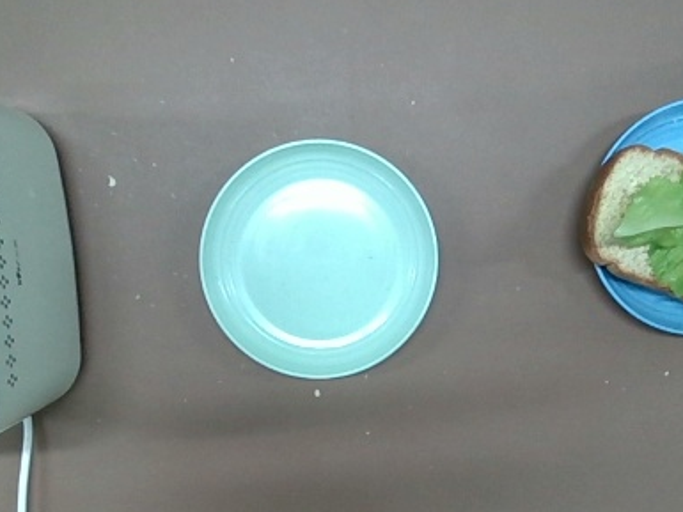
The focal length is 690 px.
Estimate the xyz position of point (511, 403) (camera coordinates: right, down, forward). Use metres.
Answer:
(0.152, 0.132, 0.604)

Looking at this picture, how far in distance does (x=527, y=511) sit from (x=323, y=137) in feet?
1.248

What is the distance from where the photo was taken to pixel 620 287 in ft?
1.913

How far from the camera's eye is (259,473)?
601 mm

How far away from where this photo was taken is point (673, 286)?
1.853 feet

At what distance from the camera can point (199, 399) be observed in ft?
1.960

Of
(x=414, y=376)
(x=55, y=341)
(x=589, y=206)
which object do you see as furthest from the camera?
(x=414, y=376)

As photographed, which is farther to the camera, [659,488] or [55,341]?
[659,488]

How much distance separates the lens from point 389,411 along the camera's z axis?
1.973ft

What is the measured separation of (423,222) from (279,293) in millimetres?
135

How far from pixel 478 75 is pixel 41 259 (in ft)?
1.244

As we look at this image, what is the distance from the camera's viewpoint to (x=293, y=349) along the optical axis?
23.05 inches

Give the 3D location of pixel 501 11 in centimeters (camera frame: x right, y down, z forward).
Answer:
(13.2, -20.1, 59.1)

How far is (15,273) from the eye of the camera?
46.1 centimetres

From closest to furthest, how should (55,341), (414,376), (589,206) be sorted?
(55,341) < (589,206) < (414,376)

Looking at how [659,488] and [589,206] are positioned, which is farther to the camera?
[659,488]

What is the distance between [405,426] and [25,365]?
1.037ft

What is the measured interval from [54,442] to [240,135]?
0.317 meters

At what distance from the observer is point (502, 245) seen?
1.964 feet

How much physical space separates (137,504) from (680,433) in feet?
1.626

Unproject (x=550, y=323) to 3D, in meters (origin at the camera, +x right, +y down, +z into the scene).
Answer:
(0.184, 0.060, 0.602)

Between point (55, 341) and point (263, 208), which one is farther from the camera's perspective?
point (263, 208)

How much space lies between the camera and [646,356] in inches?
23.81
